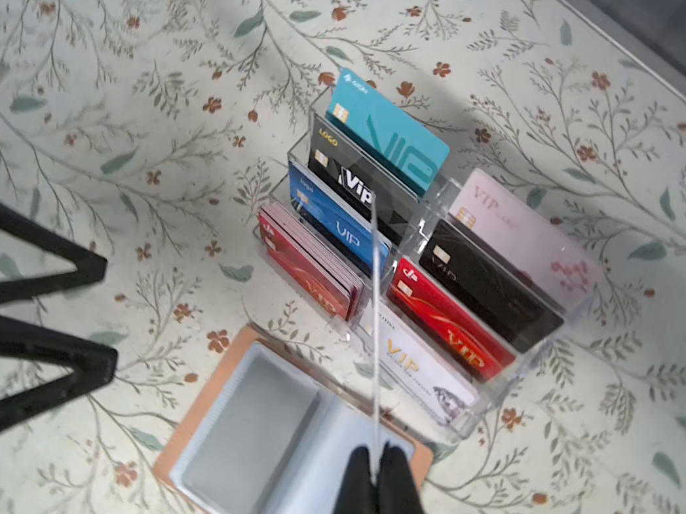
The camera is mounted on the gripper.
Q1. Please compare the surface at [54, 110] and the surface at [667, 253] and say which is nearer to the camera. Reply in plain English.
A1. Measured from the camera, the closer of the surface at [54, 110] and the surface at [667, 253] is the surface at [667, 253].

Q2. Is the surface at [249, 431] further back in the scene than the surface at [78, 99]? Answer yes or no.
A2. No

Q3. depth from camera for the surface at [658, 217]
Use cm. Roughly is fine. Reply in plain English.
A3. The distance between the lens and the surface at [658, 217] is 34 centimeters.

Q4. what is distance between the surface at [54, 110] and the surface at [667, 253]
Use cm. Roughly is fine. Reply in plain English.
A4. A straight line from the surface at [54, 110] to the surface at [667, 253] would be 54 centimeters long.

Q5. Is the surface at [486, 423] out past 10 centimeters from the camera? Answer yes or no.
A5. Yes

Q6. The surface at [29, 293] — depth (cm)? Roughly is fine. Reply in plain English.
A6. Seen from the camera, the surface at [29, 293] lies at a depth of 26 centimeters.

